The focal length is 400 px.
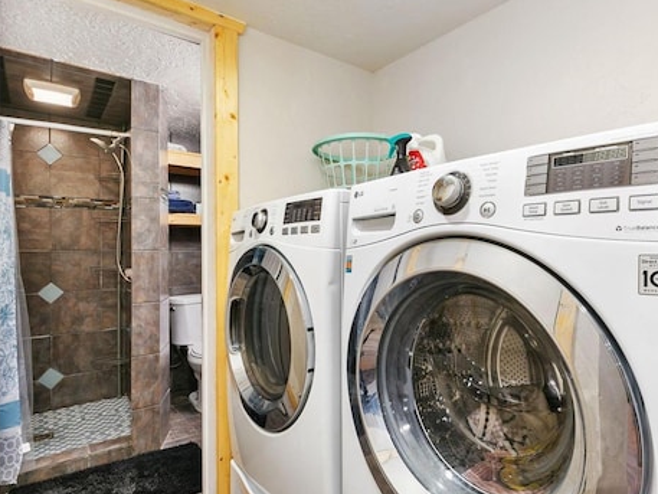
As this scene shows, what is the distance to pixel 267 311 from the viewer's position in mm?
1368

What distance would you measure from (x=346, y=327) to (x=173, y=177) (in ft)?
8.95

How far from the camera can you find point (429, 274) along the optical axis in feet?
2.54

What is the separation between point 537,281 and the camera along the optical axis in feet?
2.00

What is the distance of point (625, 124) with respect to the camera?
1201 millimetres

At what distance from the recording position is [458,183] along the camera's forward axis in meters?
0.72

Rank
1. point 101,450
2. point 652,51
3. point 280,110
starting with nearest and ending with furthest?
1. point 652,51
2. point 280,110
3. point 101,450

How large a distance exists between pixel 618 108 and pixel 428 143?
1.91 ft

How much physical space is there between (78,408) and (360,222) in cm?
288

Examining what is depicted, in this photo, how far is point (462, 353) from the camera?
32.9 inches

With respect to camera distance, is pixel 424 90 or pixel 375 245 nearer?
pixel 375 245

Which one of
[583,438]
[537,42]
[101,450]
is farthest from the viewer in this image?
[101,450]

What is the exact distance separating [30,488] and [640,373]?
8.49ft

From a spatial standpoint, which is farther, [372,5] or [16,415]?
[16,415]

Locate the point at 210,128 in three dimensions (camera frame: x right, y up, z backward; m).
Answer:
(-0.47, 0.47, -1.68)

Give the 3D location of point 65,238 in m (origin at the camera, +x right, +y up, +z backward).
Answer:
(-1.82, 0.05, -2.92)

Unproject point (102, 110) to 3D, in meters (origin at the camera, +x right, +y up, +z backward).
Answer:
(-1.62, 0.98, -3.07)

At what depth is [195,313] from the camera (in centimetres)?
296

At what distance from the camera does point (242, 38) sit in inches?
69.1

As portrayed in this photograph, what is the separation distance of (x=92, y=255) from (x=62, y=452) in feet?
4.32

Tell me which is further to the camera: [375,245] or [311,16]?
[311,16]

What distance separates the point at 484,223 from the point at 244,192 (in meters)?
1.22

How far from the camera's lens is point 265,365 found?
136cm
